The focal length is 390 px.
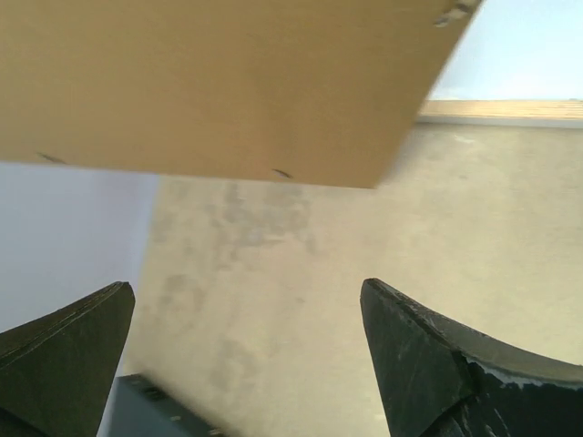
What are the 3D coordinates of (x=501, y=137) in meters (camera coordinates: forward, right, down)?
(0.348, 0.180, -0.069)

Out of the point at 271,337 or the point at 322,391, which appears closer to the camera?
the point at 322,391

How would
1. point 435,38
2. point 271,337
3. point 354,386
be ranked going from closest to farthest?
point 435,38 → point 354,386 → point 271,337

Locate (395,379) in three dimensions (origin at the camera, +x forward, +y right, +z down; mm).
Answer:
(114, 30, 46)

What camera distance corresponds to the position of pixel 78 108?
263mm

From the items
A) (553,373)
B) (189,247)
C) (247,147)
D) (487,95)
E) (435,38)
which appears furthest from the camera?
(189,247)

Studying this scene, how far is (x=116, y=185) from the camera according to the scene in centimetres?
62.3

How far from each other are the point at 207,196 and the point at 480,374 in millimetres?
525

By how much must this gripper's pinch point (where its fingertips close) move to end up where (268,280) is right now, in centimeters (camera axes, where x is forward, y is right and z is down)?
(33.1, -1.2, 5.0)

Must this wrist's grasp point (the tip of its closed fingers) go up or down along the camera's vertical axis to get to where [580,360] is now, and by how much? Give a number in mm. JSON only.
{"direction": "down", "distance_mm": 78}

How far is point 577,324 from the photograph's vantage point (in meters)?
0.299

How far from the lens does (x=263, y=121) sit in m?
0.267

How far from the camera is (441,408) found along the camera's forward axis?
3.37 inches

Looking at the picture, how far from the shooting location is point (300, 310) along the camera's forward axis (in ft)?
1.458

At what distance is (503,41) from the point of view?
357 millimetres

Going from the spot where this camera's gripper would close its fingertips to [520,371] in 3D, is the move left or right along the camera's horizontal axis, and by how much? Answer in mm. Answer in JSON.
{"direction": "right", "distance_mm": 55}

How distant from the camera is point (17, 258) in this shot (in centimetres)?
52.9

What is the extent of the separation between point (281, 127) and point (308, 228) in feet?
0.644

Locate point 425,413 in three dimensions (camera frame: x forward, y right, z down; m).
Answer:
(0.093, 0.032, 0.046)

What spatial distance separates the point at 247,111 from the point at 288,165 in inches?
3.56

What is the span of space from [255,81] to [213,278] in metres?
0.362

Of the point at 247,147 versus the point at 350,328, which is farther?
the point at 350,328

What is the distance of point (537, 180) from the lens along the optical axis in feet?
1.073

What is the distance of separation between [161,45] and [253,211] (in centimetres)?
31.9

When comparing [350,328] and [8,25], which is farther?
[350,328]

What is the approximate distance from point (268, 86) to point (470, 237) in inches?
9.00

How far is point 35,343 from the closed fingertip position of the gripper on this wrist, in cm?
7.6
